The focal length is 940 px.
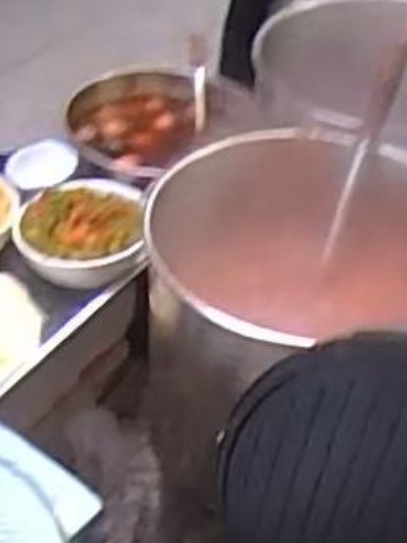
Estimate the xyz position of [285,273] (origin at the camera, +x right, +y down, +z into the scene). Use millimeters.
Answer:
(91, 3, 1074)

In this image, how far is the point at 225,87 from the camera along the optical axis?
5.256ft

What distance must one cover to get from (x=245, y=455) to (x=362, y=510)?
0.095m

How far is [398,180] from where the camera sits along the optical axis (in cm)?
110.0

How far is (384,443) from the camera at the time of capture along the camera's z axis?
0.621 metres

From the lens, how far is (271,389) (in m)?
0.666

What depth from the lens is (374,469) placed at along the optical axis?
0.635 m

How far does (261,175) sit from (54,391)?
618 millimetres

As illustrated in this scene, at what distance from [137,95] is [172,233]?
2.153 feet

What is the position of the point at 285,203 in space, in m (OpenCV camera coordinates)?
(0.087, -0.072, 1.040)

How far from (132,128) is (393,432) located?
1059 mm

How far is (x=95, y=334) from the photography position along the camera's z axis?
1.499m

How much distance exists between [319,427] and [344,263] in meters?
0.480

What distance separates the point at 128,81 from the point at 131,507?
729mm

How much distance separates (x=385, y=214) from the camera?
3.606 ft

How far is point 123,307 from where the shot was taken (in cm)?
148.5

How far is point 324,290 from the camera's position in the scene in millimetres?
1086

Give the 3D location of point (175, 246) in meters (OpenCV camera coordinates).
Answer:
(-0.032, -0.028, 1.064)
